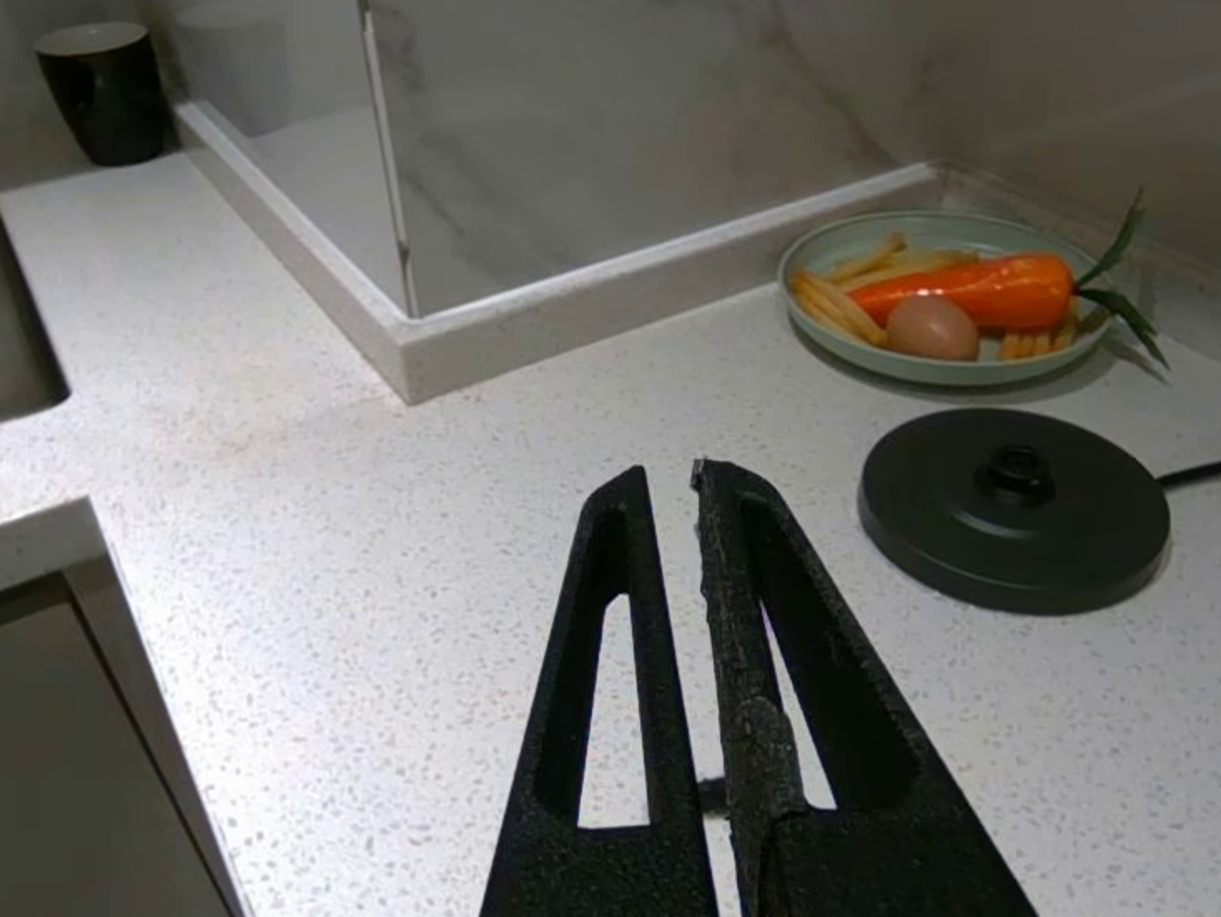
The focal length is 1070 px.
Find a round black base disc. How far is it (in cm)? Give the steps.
Pixel: (1012, 505)
Edge pixels: (860, 485), (1169, 537)
Size in the image = √((1169 - 860)² + (537 - 485)²) = 313 px
Actual size ≈ 13.2 cm
Distance from the camera = focal length × actual size / size in the image = 1070 × 13.2 / 313 = 45.1 cm
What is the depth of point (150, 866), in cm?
70.6
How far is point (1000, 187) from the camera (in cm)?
69.4
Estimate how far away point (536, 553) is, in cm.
48.7
